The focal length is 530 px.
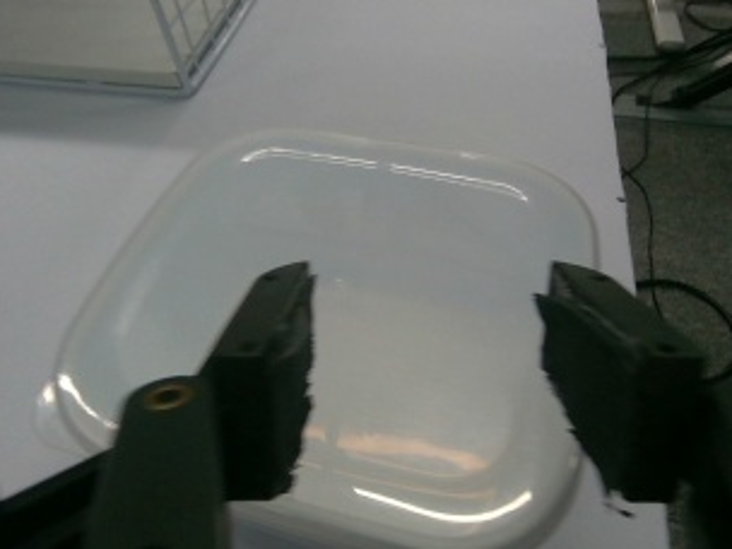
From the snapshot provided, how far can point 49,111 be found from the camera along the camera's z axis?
0.981 ft

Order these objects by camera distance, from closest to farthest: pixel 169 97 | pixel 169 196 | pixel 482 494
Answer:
pixel 482 494, pixel 169 196, pixel 169 97

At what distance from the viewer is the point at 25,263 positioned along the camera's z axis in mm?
237

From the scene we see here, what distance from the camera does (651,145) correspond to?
1.224 m

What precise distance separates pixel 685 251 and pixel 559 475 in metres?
1.055

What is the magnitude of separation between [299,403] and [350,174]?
18.5 centimetres

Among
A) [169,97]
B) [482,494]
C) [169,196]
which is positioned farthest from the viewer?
[169,97]

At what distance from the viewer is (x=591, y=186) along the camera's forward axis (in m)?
0.245

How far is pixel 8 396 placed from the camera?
20.0 centimetres

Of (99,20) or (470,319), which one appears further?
(99,20)

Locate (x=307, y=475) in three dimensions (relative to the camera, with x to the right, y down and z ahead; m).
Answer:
(-0.019, 0.067, 0.175)

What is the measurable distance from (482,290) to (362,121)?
0.396 feet

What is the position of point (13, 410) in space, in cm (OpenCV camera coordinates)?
(-13.0, 5.0, 19.7)

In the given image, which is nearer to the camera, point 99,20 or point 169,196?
point 169,196

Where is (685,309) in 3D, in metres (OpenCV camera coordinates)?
(0.604, 0.066, 0.964)

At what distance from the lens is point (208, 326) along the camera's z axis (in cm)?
21.2

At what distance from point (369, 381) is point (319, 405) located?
0.066ft

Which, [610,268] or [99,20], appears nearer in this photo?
[610,268]

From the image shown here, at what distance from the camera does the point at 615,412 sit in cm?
7.5

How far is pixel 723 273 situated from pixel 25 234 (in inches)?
45.39

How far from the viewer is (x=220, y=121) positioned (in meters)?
0.286

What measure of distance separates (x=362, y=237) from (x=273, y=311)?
0.151 metres

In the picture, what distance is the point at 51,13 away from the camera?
0.336m
